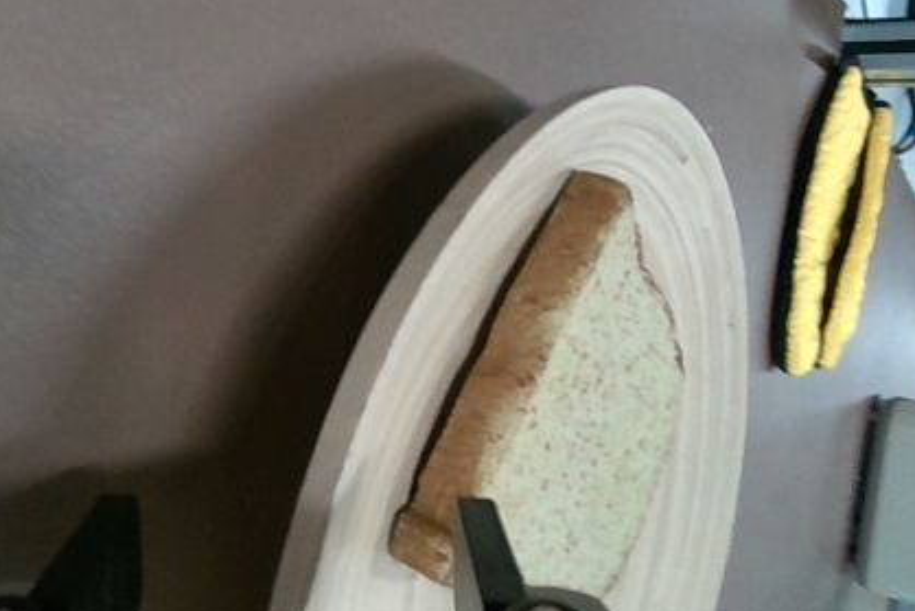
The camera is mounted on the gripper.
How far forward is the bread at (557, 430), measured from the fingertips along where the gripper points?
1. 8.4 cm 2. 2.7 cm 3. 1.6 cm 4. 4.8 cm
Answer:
1
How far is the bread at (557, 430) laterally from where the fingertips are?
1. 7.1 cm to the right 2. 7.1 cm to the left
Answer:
1
